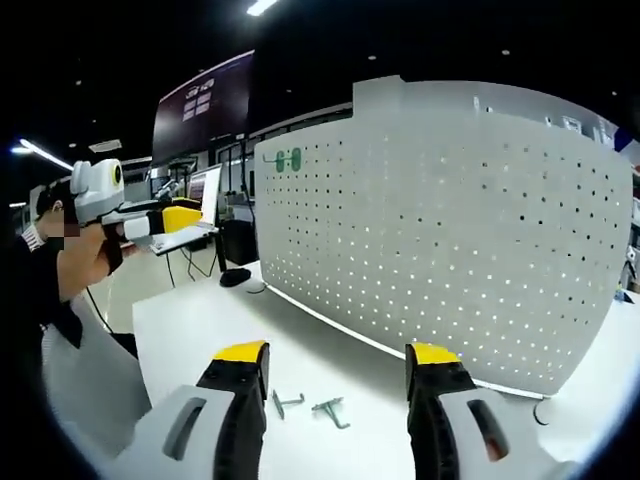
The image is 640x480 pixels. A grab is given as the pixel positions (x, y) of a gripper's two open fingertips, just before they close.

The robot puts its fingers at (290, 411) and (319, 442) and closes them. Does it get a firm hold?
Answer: No

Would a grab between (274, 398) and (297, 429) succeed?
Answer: No

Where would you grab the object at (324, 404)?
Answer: [[324, 424], [331, 394]]

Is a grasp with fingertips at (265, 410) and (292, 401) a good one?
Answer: Yes

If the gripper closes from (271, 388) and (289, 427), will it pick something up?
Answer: Yes

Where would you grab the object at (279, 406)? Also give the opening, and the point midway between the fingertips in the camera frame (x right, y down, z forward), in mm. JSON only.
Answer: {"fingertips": [[269, 409], [289, 403]], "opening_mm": 29, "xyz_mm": [-70, 214, 213]}

